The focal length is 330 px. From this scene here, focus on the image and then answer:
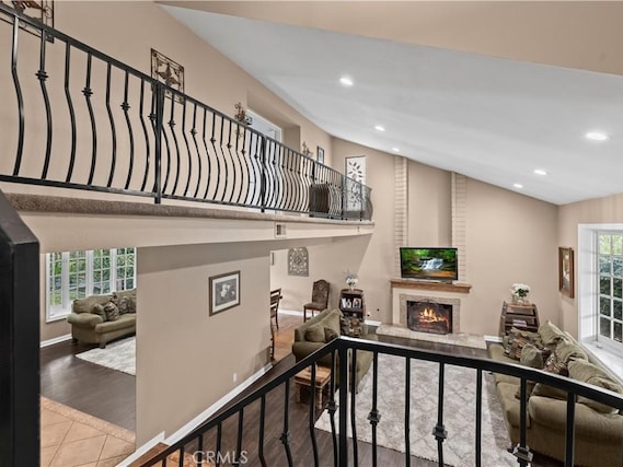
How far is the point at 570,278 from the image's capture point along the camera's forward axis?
6.26 m

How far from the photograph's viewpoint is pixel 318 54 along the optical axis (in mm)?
3200

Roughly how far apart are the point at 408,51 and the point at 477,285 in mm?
6804

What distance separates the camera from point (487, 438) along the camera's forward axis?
407 cm

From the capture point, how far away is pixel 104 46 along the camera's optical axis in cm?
297

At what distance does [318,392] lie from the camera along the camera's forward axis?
4.48 m

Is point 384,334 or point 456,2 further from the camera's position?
point 384,334

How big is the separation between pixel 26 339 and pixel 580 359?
5.38 meters

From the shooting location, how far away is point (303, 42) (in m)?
3.07

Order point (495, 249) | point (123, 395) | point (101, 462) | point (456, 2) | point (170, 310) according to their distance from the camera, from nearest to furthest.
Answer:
point (456, 2)
point (101, 462)
point (170, 310)
point (123, 395)
point (495, 249)

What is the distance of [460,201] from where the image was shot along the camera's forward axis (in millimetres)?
7850

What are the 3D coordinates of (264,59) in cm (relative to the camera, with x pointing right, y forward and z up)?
(-62, 428, 226)

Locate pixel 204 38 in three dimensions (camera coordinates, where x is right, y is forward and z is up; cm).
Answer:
(-140, 424, 253)

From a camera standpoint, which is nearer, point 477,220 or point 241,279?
point 241,279

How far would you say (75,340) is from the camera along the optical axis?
6.56 metres

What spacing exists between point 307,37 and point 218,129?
2184 mm

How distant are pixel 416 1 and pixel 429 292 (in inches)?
268

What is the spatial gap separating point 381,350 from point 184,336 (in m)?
3.26

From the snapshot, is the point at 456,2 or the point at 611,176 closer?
the point at 456,2

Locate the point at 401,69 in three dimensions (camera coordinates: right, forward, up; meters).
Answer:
(0.72, 2.69, 1.32)

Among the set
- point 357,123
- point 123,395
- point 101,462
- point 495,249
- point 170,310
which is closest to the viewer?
point 101,462

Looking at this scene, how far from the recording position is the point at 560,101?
2.18 metres

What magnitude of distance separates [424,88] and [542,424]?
3632 mm
